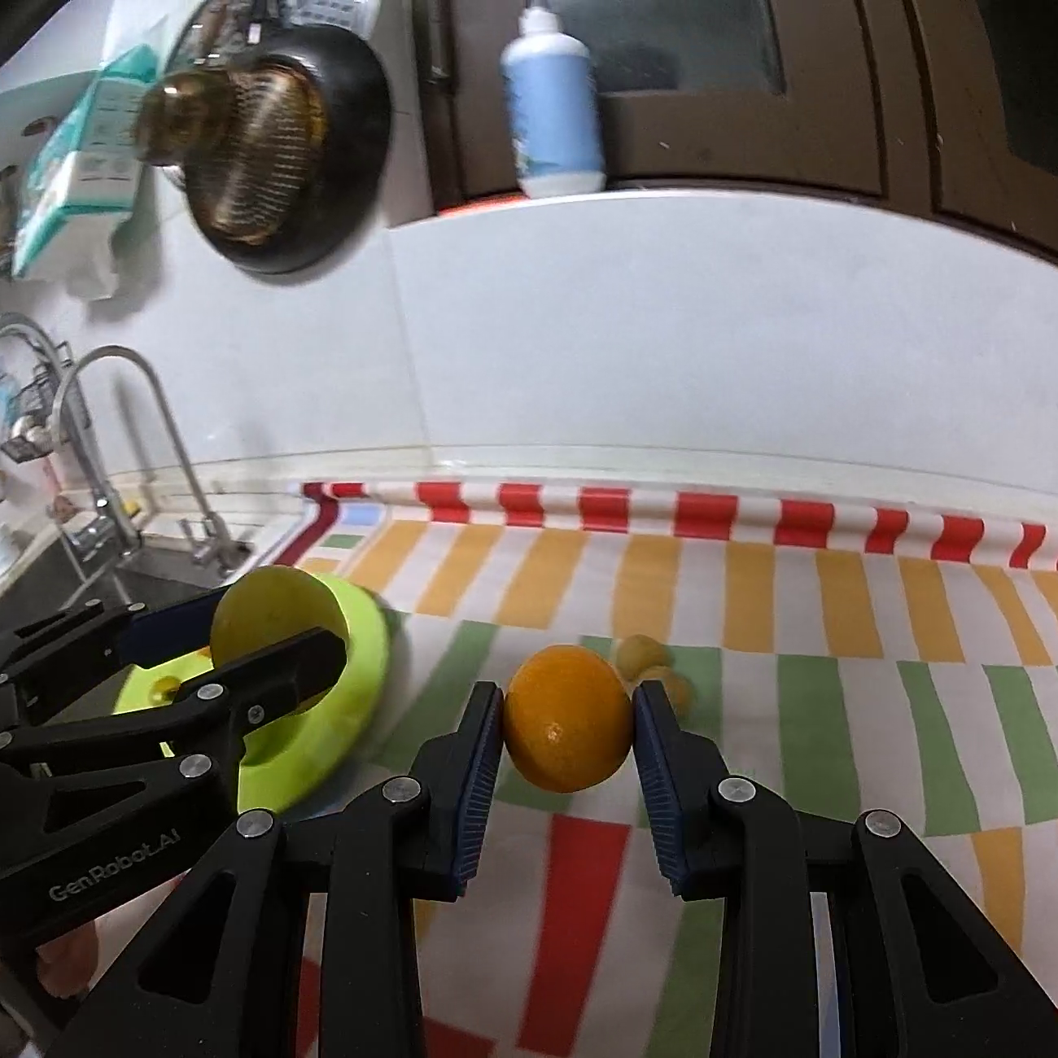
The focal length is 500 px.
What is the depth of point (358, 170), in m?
0.25
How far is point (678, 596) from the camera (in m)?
0.32
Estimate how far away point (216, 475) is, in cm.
48.5
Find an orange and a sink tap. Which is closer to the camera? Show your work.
Orange: at (566, 718), depth ≈ 10.5 cm
Sink tap: at (214, 545), depth ≈ 40.2 cm
Comparison: 10.5 < 40.2
Closer to the camera: orange
